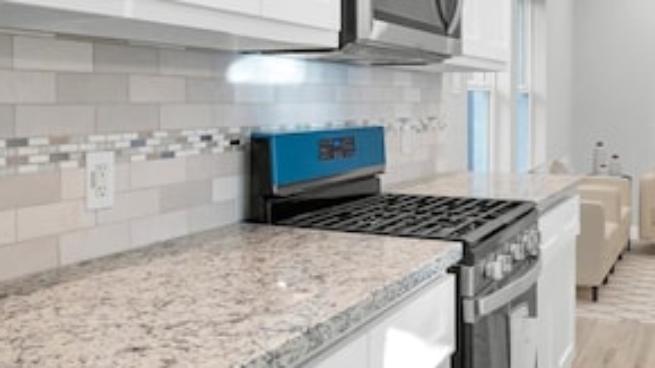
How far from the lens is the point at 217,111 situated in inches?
77.3

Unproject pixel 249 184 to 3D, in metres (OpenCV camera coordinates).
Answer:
(-0.20, 0.00, 2.06)

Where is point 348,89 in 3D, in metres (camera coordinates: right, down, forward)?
(0.07, -0.32, 2.64)

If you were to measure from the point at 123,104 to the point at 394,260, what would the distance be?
64cm

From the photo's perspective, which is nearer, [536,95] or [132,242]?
[132,242]

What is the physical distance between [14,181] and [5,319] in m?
0.33

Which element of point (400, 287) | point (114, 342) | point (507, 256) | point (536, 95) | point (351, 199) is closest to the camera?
point (114, 342)

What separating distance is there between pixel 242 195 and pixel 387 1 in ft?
2.05

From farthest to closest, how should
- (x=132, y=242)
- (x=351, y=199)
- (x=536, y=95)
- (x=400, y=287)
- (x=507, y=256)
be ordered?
(x=536, y=95), (x=351, y=199), (x=507, y=256), (x=132, y=242), (x=400, y=287)

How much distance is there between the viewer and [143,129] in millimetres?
1711

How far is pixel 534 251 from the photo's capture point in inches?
90.7

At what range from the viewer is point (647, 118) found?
23.3ft

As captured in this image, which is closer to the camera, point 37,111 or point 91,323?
point 91,323

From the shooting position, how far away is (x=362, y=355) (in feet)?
4.27

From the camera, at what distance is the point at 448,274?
172 centimetres

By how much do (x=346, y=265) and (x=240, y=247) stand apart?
0.97ft

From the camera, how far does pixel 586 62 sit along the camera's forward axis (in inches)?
287

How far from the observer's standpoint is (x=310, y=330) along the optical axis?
1.12 m

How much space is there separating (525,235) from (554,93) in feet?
15.5

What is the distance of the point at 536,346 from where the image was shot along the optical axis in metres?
2.46

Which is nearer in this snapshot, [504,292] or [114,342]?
[114,342]

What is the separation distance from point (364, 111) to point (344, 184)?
47 centimetres

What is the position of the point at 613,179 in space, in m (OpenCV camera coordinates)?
(2.24, -0.04, 6.12)
